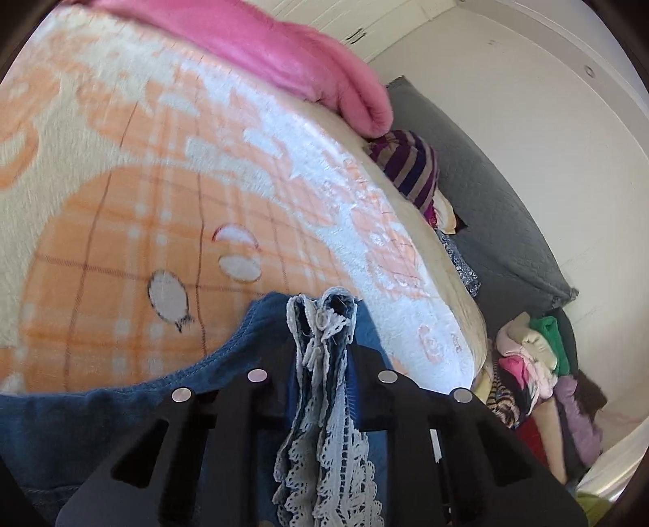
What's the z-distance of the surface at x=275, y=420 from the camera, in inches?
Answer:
2.4 inches.
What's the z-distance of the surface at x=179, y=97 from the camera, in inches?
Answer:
8.4 inches.
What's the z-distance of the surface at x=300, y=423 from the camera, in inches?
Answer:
3.2 inches.
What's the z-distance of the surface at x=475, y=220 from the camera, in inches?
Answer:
50.4 inches.
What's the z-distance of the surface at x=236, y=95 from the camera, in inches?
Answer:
13.2 inches.
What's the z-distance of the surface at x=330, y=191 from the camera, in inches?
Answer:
15.0 inches.
